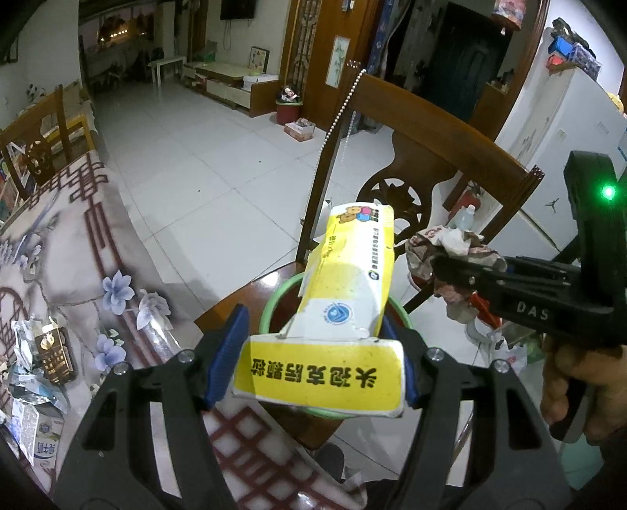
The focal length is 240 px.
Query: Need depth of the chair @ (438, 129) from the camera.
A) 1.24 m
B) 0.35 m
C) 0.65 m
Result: B)
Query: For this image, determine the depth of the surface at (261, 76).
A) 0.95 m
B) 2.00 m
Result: B)
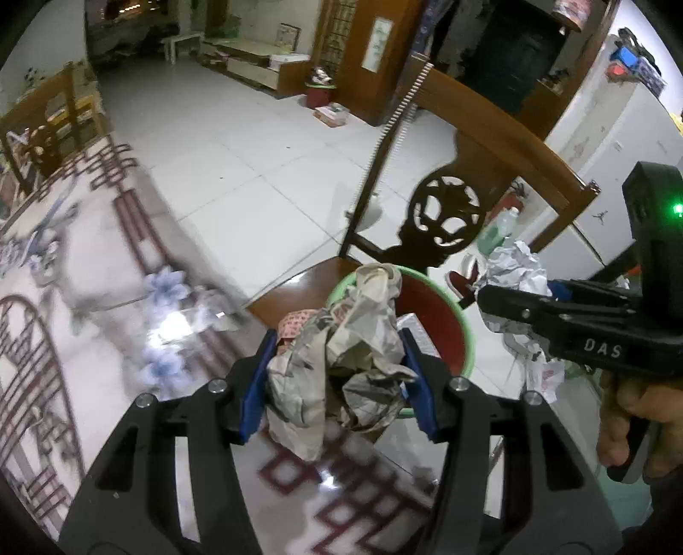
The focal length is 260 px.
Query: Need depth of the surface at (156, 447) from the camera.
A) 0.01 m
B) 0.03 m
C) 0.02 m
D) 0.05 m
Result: D)
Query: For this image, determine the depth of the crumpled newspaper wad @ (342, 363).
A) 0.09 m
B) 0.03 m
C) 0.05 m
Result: A)
